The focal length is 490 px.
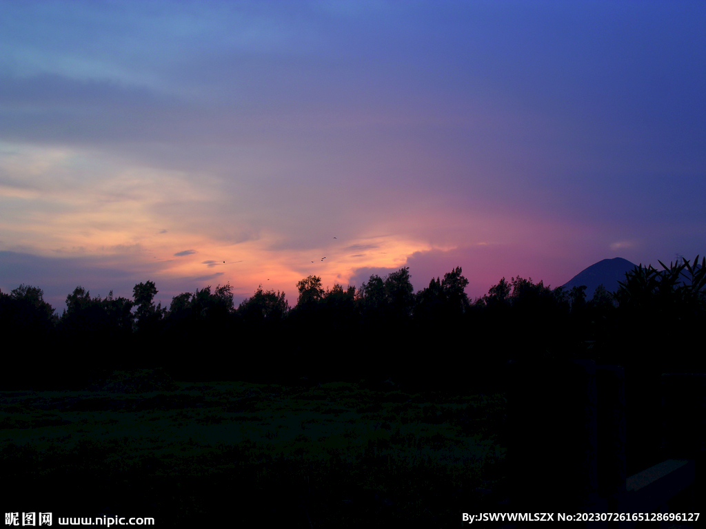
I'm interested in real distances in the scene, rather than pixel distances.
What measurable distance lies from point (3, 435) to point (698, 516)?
51.3ft

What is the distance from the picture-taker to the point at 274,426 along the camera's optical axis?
14.2m

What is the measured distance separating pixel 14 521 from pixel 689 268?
921cm

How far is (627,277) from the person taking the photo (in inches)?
260

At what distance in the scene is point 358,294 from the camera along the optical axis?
59625mm

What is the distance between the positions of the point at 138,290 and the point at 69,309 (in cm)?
909

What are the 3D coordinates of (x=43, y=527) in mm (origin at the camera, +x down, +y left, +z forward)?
(3157, 3712, 5844)

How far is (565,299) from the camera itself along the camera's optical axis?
119 feet

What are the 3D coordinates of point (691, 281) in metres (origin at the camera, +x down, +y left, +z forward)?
(0.22, -4.44, 6.38)

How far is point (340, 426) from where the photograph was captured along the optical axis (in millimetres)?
14312

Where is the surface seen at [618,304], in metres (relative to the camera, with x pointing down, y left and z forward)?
(0.55, -3.63, 6.66)

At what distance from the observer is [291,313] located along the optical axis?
129ft

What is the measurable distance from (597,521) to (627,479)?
1195 millimetres

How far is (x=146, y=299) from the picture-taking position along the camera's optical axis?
63844 millimetres

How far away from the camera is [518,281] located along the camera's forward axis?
135ft

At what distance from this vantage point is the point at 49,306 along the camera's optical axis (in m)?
69.9

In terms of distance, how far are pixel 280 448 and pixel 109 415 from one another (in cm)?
1040
